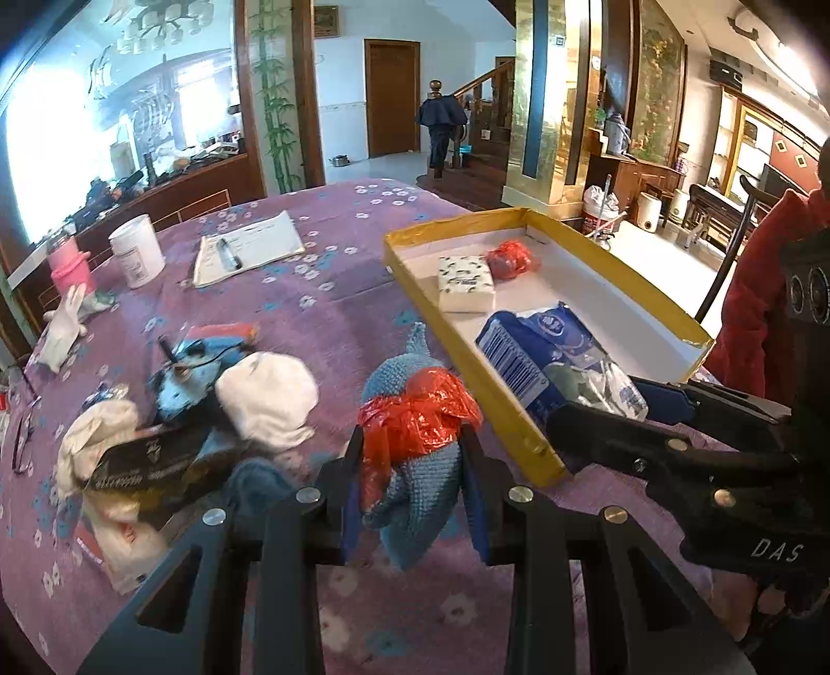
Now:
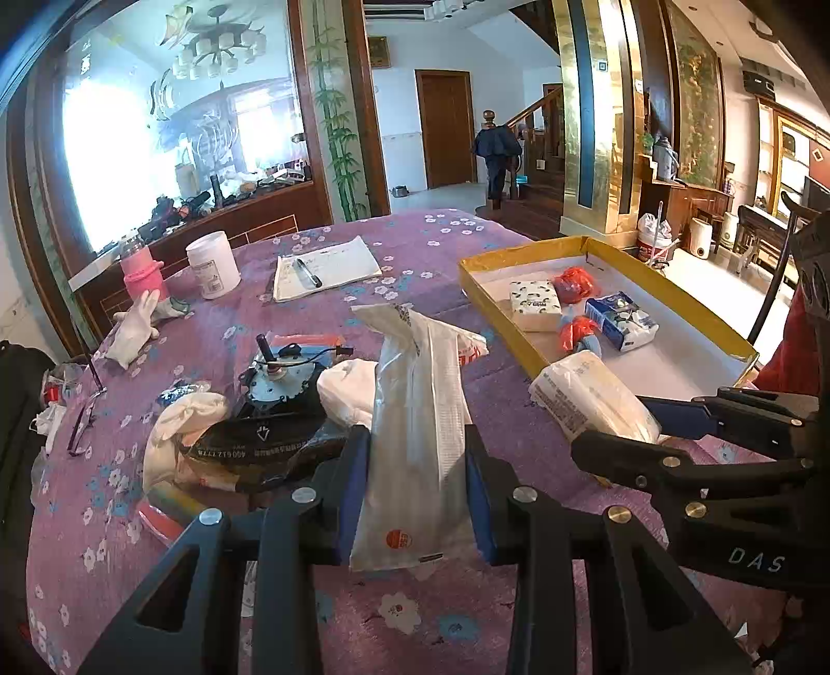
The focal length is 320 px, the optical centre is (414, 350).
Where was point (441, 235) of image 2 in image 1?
[371, 206]
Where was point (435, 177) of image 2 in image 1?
[377, 146]
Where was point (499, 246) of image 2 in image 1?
[431, 218]
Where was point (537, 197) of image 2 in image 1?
[480, 166]
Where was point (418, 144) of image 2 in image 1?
[362, 113]
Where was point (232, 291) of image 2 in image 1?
[156, 278]
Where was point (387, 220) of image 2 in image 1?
[318, 192]
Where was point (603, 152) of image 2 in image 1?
[551, 124]
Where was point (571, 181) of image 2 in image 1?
[516, 151]
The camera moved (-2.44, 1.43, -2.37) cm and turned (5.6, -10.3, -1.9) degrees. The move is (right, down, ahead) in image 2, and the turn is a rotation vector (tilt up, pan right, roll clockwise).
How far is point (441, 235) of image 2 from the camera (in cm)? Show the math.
Same point in image 1: (371, 206)
Lens distortion: too large to triangulate
Estimated depth ≈ 60.5 cm
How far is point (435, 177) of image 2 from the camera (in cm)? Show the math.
Same point in image 1: (377, 146)
Lens distortion: too large to triangulate
Estimated depth ≈ 450.4 cm
